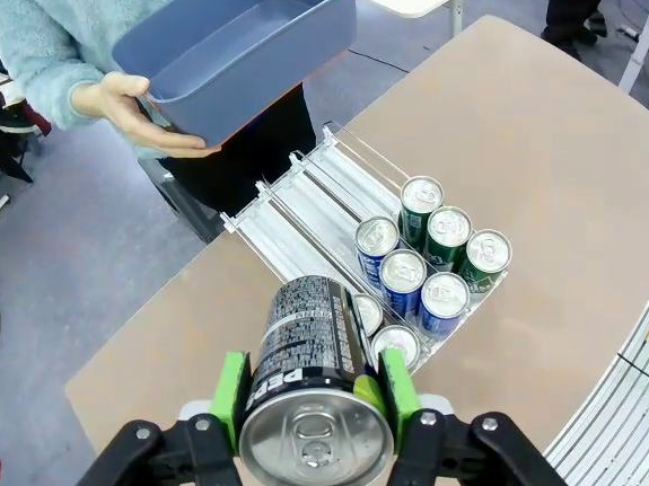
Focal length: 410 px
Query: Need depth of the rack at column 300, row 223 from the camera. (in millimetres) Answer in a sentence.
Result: From the lens, the rack at column 300, row 223 is about 644 mm away.
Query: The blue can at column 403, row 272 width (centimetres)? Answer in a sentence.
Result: Side to side, the width of the blue can at column 403, row 272 is about 4.5 cm.
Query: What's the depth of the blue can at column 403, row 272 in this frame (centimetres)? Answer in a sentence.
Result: The blue can at column 403, row 272 is at a depth of 43.9 cm.
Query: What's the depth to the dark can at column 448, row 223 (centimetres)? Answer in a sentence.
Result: The distance between the lens and the dark can at column 448, row 223 is 45.1 cm.
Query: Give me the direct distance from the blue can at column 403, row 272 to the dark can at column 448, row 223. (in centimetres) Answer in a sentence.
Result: The Euclidean distance from the blue can at column 403, row 272 to the dark can at column 448, row 223 measures 7.9 cm.
